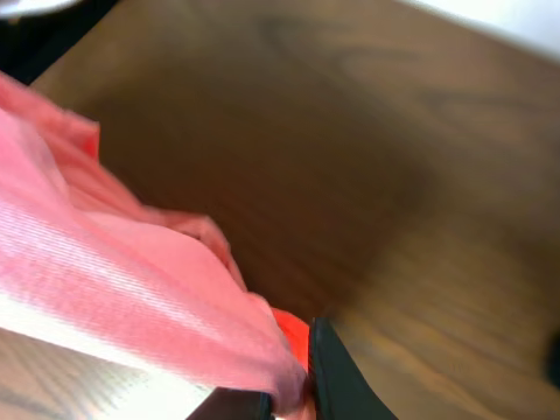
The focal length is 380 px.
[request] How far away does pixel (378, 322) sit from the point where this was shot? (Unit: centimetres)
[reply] About 32.4cm.
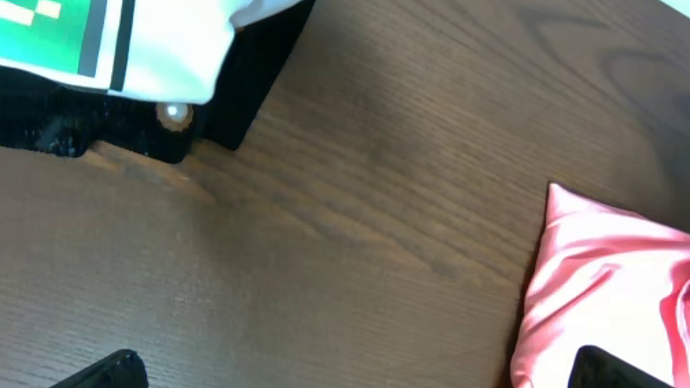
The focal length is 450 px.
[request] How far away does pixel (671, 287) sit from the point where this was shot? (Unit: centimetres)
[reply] About 37.3cm.
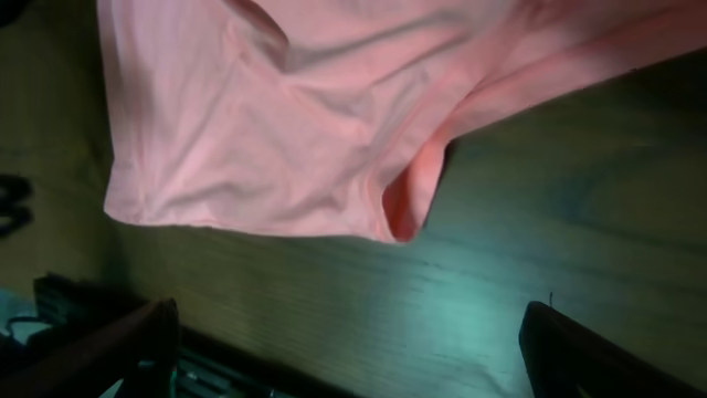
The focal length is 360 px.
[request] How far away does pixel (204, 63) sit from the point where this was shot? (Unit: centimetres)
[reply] About 31.9cm.
